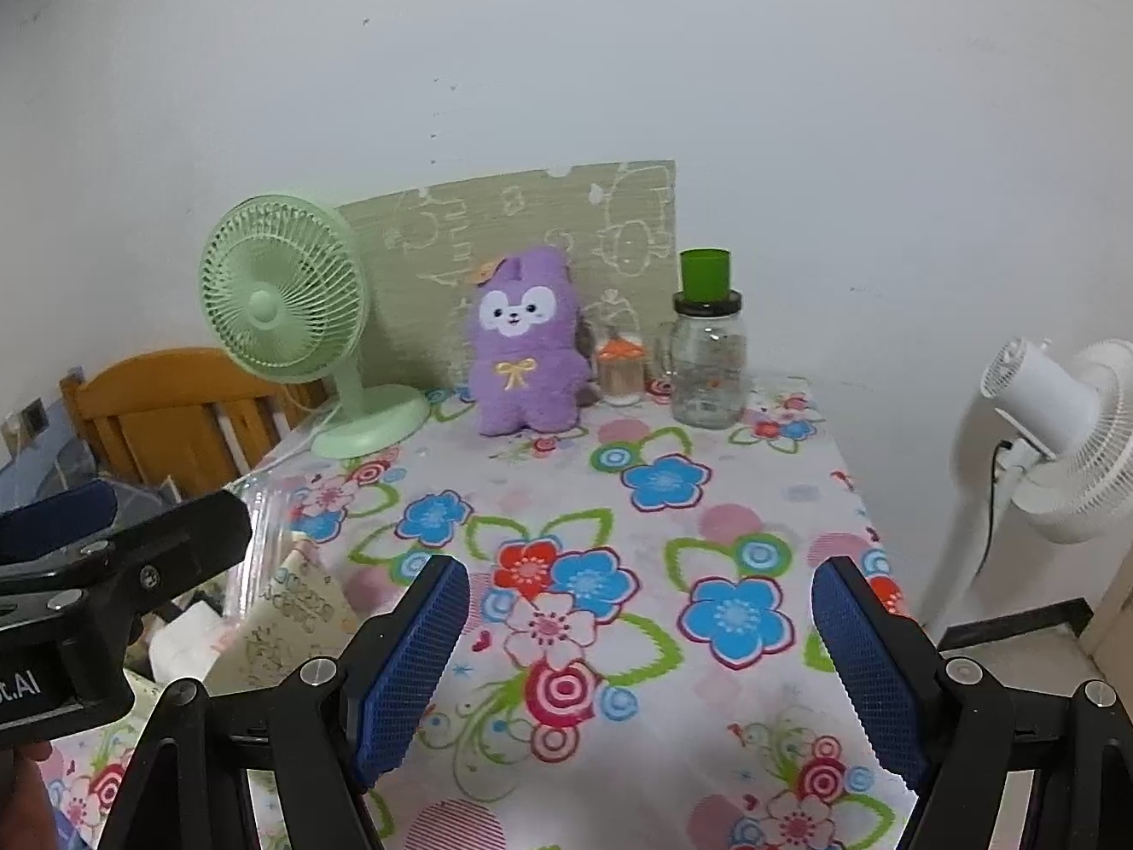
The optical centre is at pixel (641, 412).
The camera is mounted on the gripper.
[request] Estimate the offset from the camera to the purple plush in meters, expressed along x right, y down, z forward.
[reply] (-0.122, -0.052, 0.562)
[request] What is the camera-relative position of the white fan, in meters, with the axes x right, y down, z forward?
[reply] (0.547, 0.036, 0.469)
